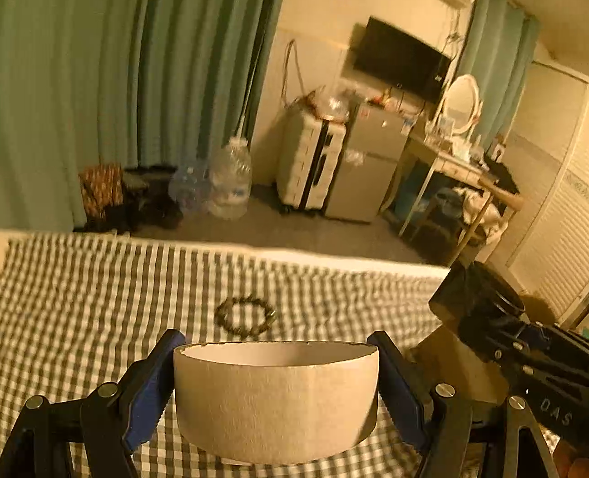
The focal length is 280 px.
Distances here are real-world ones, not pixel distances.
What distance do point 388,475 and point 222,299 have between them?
328mm

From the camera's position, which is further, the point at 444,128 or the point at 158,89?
the point at 444,128

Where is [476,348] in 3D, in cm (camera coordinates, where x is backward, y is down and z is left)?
(-14.4, 6.8, -12.1)

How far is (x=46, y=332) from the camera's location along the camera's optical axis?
0.800 feet

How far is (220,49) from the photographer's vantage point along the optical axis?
4.688 ft

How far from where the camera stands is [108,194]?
125.7cm

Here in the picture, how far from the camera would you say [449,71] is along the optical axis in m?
1.55

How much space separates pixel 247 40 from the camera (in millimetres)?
1423

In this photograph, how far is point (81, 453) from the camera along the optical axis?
0.16m

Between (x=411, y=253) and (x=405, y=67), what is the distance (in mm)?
1284

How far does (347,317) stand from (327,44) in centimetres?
174.8

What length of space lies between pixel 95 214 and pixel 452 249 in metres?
2.17

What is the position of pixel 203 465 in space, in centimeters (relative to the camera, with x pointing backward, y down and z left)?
(-20.7, 23.3, 9.0)

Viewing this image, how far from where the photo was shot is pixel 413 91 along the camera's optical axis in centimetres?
165.0

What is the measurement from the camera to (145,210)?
1.34 meters

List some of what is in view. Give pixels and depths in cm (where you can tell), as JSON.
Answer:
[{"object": "checked cloth", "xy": [105, 312], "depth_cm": 30.3}, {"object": "wide white tape roll", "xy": [276, 408], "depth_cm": 6.1}, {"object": "beaded bracelet", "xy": [246, 316]}]

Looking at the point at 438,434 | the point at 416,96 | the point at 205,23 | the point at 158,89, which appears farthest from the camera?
the point at 416,96

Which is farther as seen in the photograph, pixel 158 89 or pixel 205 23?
pixel 158 89
